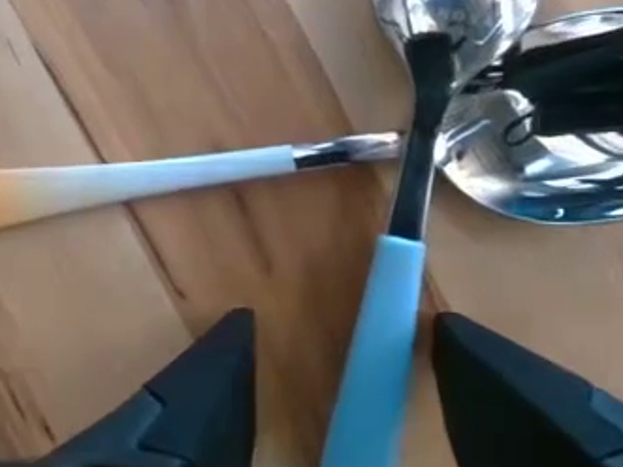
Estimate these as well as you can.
Q: Which edge of the orange-handled spoon at 47,200, left or right as the camera sees it, should a person grab to hold it at the end farthest from the gripper?
A: left
Q: To bring the orange-handled spoon at 47,200 horizontally closer to the blue-handled spoon at 390,313, is moving it leftward in the image the wrong way?
A: yes
